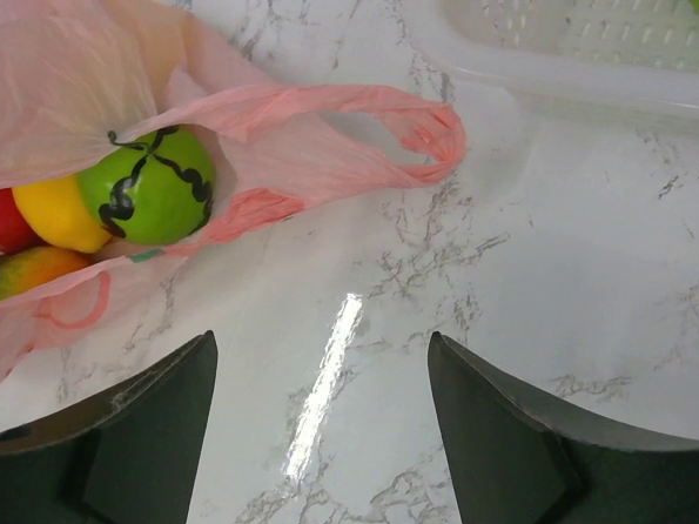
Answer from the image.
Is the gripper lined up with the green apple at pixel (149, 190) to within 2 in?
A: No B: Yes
A
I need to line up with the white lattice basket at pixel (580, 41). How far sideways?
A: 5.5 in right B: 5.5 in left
A
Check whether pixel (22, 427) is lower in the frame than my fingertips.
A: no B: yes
B
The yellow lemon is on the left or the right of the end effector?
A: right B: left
B
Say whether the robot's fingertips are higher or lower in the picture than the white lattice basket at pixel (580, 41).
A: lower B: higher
A
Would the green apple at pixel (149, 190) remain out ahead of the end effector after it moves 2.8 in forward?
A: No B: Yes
B
